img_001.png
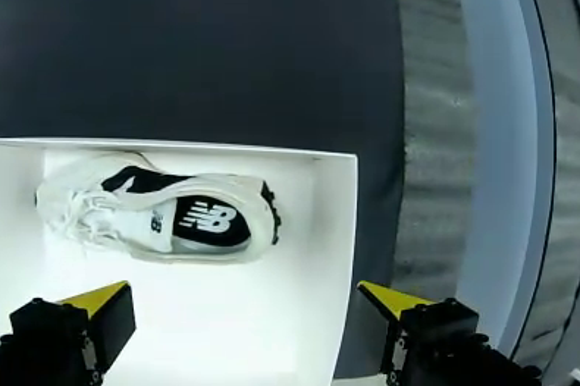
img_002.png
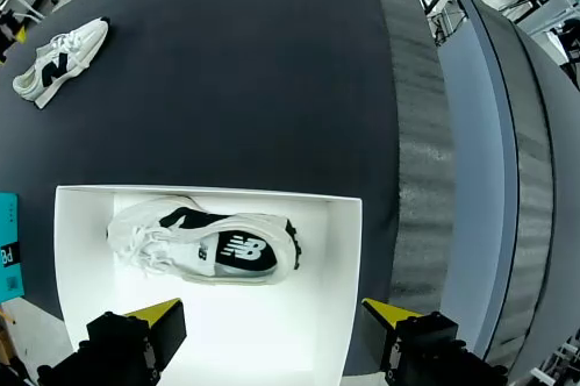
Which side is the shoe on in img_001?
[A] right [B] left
[B]
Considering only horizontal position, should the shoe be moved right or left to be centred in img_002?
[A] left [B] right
[B]
